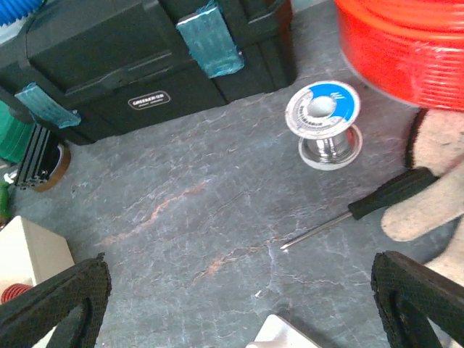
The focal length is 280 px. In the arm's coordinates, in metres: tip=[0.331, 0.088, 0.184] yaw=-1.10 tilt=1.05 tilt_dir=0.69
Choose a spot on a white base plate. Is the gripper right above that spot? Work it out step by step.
White base plate: pixel (276, 331)
Where the gripper would land: (313, 313)
Gap right in the image ≈ -0.029 m
Gap up in the image ≈ -0.013 m
Image right, in the arm's axes = (cos(yaw), sin(yaw)) = (cos(-1.10), sin(-1.10)) = (0.454, -0.891)
Image up, in the arm's axes = (-sin(yaw), cos(yaw)) = (0.891, 0.454)
Move = gap right × image right + gap up × image up = -0.029 × (0.454, -0.891) + (-0.013) × (0.891, 0.454) = (-0.025, 0.020) m
Goal = tip + move = (0.331, 0.088) + (-0.025, 0.020) = (0.306, 0.108) m
Distance to move = √((-0.025)² + 0.020²) = 0.032 m
Lined up (within 0.02 m)? 0.032 ≥ 0.02, so no
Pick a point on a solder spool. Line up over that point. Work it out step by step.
Solder spool: pixel (322, 112)
Where the gripper would land: (313, 313)
Gap right in the image ≈ 0.040 m
Gap up in the image ≈ 0.154 m
Image right, in the arm's axes = (cos(yaw), sin(yaw)) = (cos(-1.10), sin(-1.10)) = (0.454, -0.891)
Image up, in the arm's axes = (-sin(yaw), cos(yaw)) = (0.891, 0.454)
Move = gap right × image right + gap up × image up = 0.040 × (0.454, -0.891) + 0.154 × (0.891, 0.454) = (0.155, 0.034) m
Goal = tip + move = (0.331, 0.088) + (0.155, 0.034) = (0.486, 0.122) m
Distance to move = √(0.155² + 0.034²) = 0.159 m
Lined up to begin with (within 0.02 m)? 0.159 ≥ 0.02, so no
